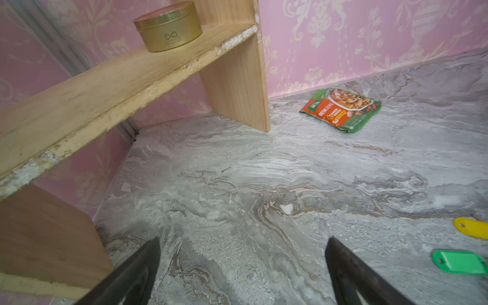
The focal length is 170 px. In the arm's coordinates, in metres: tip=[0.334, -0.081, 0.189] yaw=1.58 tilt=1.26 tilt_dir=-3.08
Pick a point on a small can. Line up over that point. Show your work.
Small can: at (168, 27)
Spot straight below the gripper: (264, 297)
Error right in the picture: about -0.093 m
Error up in the picture: about 0.263 m
Picture right, in the arm's axes = (cos(yaw), sin(yaw)) = (cos(1.58), sin(1.58)) = (-0.009, 1.000)
Picture up, in the arm's axes = (-sin(yaw), cos(yaw)) = (-1.000, -0.009)
Move = error right * picture right + error up * picture up = -0.093 * (-0.009, 1.000) + 0.263 * (-1.000, -0.009) = (-0.262, -0.095) m
New position = tip + move = (0.334, -0.081) + (-0.262, -0.095) = (0.072, -0.176) m
Length of the move = sqrt((-0.262)^2 + (-0.095)^2) = 0.279 m
Lined up to begin with (within 0.02 m)? 0.279 >= 0.02, so no
